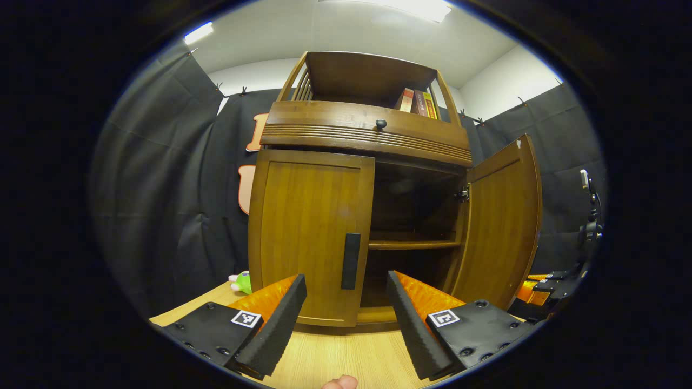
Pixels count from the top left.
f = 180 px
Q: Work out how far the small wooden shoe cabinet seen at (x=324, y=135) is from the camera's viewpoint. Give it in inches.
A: The depth is 14.9 inches.
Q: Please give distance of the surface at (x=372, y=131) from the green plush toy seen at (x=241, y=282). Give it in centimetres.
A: It comes to 76.1 centimetres.
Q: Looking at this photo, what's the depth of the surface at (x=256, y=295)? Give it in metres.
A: 0.092 metres from the camera.
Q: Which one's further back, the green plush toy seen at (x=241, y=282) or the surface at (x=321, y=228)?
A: I'd go with the green plush toy seen at (x=241, y=282).
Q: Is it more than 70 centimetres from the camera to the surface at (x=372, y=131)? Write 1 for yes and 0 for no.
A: 0
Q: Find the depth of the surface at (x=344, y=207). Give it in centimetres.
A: The surface at (x=344, y=207) sits about 37.5 centimetres away.
